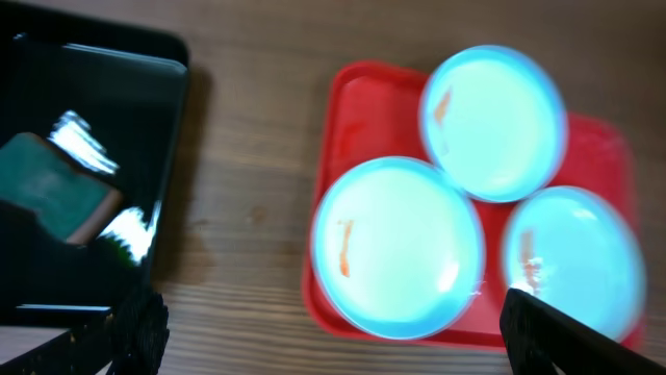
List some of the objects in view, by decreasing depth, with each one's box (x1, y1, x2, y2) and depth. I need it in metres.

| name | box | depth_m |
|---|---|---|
| light blue plate | [419, 46, 567, 202] | 0.422 |
| light blue plate | [503, 186, 646, 341] | 0.411 |
| red tray | [302, 61, 642, 350] | 0.392 |
| light blue plate | [311, 157, 485, 340] | 0.364 |
| black tray | [0, 2, 188, 325] | 0.340 |
| green sponge | [0, 133, 122, 244] | 0.281 |

